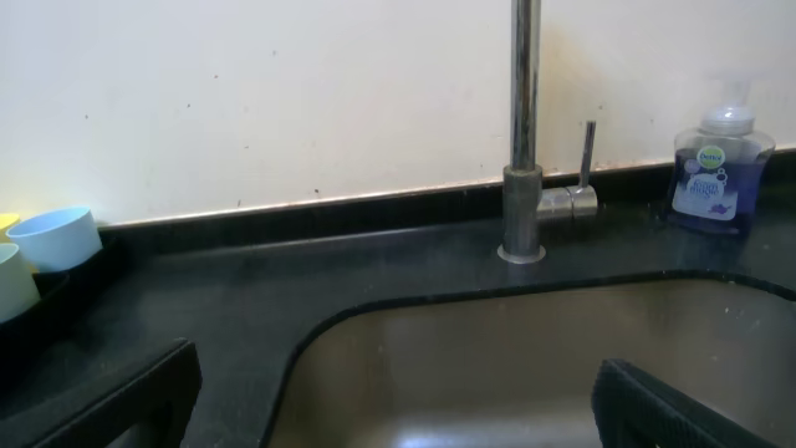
Would moving right or moving left take the gripper toward the faucet near (x=531, y=204)? Right.
Determine whether the soap bottle near (x=723, y=151) lies to the right or left of the gripper in image coordinates. Right.
